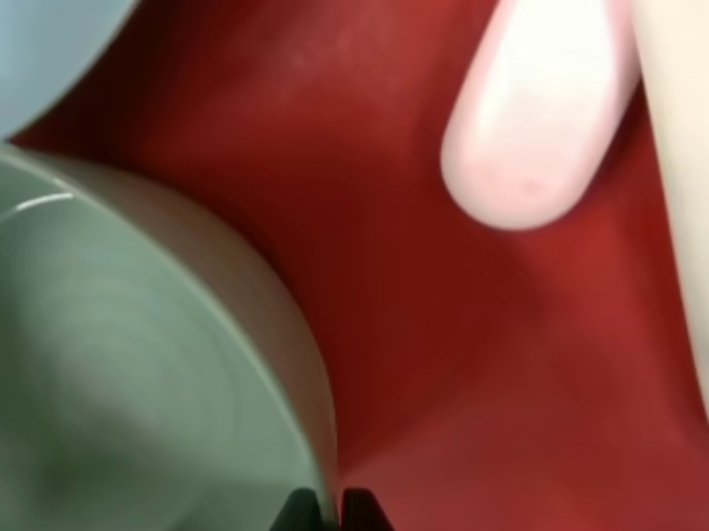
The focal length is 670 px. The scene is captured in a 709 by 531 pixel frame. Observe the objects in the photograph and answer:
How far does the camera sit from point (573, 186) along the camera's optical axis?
9.3 centimetres

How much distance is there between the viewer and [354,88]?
10.6 cm

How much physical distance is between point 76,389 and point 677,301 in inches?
4.78

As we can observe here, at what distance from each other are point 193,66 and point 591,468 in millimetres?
99

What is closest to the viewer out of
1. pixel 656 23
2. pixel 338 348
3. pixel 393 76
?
pixel 656 23

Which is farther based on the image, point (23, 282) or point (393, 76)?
point (23, 282)

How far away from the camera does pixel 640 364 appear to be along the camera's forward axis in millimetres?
108

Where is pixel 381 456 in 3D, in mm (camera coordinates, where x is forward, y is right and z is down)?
(132, 5, 38)

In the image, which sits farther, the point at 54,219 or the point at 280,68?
the point at 54,219

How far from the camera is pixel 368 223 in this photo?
0.114 metres

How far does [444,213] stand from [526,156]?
0.020m

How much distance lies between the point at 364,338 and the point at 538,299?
0.105 feet

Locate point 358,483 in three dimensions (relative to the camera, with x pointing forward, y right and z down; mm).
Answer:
(136, 1, 45)

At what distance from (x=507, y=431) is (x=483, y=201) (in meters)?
0.046

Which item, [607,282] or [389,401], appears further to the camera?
[389,401]

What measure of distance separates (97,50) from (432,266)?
67 millimetres

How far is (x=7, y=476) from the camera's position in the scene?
0.146 meters

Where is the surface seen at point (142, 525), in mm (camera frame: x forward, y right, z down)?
(148, -49, 60)

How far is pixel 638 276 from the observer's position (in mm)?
103

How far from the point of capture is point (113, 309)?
13.6cm

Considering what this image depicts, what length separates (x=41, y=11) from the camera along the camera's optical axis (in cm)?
11.5

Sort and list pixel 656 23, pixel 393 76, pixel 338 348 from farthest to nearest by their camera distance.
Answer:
pixel 338 348
pixel 393 76
pixel 656 23

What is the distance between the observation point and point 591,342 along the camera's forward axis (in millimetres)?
110
